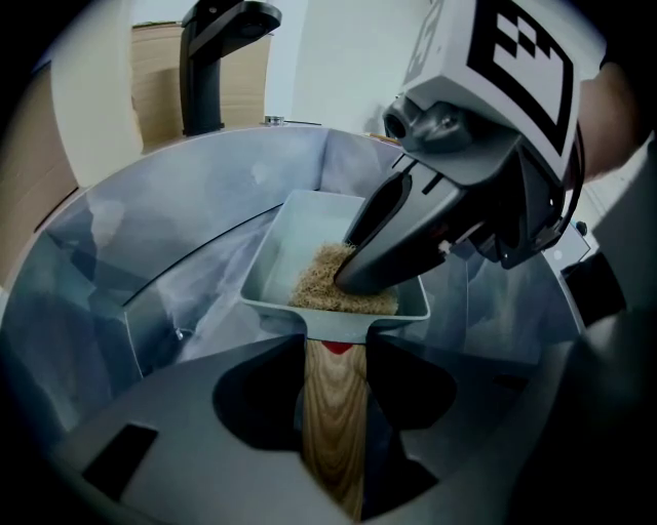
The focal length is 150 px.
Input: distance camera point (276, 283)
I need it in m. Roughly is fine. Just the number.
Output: 0.16
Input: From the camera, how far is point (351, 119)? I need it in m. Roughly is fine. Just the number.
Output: 0.78
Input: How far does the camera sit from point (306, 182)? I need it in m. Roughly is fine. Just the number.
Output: 0.29
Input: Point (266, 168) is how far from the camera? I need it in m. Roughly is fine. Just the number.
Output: 0.20
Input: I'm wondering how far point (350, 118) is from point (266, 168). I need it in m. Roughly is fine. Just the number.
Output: 0.96
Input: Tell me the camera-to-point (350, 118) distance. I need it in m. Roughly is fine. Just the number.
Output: 0.76
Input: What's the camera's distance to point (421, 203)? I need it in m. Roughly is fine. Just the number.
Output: 0.06
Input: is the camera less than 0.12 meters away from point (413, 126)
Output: Yes.
